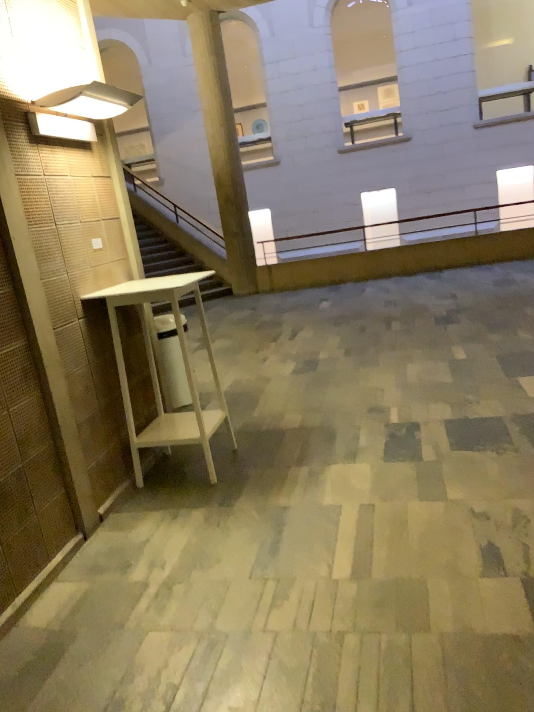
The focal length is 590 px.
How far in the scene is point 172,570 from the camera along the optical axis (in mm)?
2656

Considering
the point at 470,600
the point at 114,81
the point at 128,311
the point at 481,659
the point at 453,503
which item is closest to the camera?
the point at 481,659

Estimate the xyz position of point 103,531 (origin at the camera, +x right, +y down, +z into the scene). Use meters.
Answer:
(-0.84, 0.95, 3.07)

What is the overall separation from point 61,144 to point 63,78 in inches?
17.5

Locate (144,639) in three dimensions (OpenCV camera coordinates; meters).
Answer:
(-0.46, 1.10, 2.23)

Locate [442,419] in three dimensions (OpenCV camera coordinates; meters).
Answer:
(1.14, 0.46, 3.83)

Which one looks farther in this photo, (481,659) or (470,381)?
(470,381)

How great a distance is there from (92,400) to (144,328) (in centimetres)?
57

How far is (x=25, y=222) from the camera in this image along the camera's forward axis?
2.75m

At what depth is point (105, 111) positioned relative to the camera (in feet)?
10.2

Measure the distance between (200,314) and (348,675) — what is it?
2.34 metres

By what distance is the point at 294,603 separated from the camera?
2.31 m

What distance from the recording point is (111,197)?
368cm

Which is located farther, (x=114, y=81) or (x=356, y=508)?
(x=114, y=81)

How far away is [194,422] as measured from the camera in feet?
11.9

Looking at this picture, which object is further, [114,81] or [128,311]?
[114,81]

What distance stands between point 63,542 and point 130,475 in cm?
72

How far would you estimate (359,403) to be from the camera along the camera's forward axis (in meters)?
4.38

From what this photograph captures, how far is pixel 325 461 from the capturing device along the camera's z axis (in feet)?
11.5

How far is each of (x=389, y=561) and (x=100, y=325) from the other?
6.58ft

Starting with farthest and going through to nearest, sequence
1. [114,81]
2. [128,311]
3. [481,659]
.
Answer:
[114,81] > [128,311] > [481,659]

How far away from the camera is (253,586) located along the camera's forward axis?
2449 mm

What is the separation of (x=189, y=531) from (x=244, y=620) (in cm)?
78
